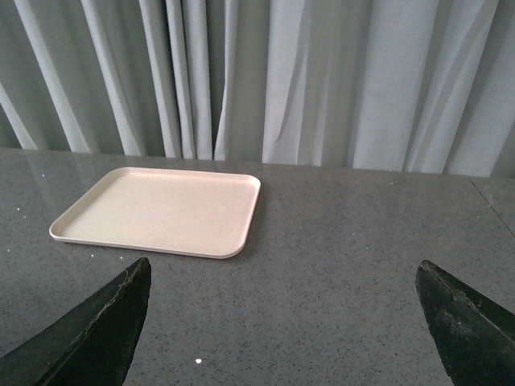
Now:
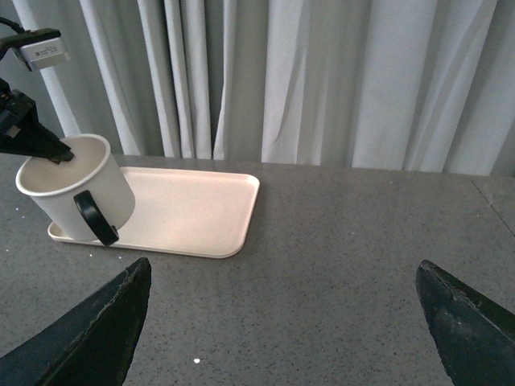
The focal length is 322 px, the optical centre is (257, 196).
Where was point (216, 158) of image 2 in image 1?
[216, 159]
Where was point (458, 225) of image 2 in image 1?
[458, 226]
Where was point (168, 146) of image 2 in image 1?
[169, 147]
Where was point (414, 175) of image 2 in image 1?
[414, 176]
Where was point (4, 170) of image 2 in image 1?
[5, 170]
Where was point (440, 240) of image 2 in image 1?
[441, 241]
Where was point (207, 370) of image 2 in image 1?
[208, 370]
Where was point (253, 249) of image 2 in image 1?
[254, 250]
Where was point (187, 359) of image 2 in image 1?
[188, 359]
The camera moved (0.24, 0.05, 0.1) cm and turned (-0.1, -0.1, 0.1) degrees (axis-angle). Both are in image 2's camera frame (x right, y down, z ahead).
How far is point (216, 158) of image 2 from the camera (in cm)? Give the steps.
Match in image 1: (216, 159)
Lens distortion: small
With the camera's turn undone = (216, 159) rotated by (0.1, 0.1, -0.1) degrees = (216, 159)
Disparity in y = 159 − 158 = 1 px, too small to triangulate
Depth ≈ 71.8 cm
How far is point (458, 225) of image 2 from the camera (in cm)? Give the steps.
Match in image 1: (458, 226)
Lens distortion: small
With the camera's turn undone = (458, 226) rotated by (0.1, 0.1, -0.1) degrees = (459, 225)
Disparity in x = 459 − 458 = 1 px, too small to triangulate
Depth ≈ 51.0 cm
